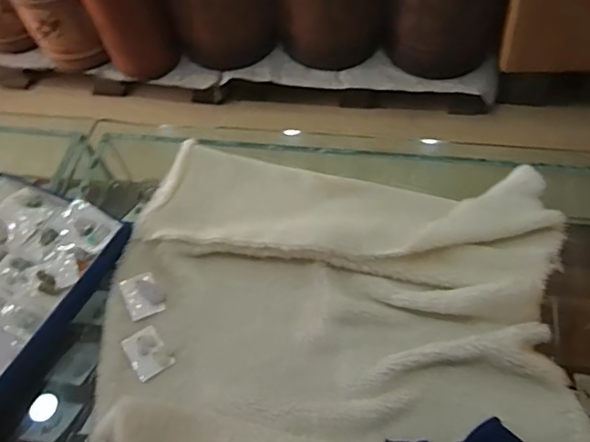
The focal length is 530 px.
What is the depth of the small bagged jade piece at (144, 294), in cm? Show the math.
Edges: (135, 276), (151, 316)
Actual size ~ 5.9 cm
Apparent size = sqrt((151 - 135)**2 + (316 - 276)**2) = 43 px
Depth = focal length * actual size / apparent size = 530 * 5.9 / 43 = 72.7 cm
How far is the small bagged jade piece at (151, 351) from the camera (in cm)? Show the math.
Edges: (134, 333), (159, 374)
Actual size ~ 6.1 cm
Apparent size = sqrt((159 - 134)**2 + (374 - 333)**2) = 48 px
Depth = focal length * actual size / apparent size = 530 * 6.1 / 48 = 67.4 cm
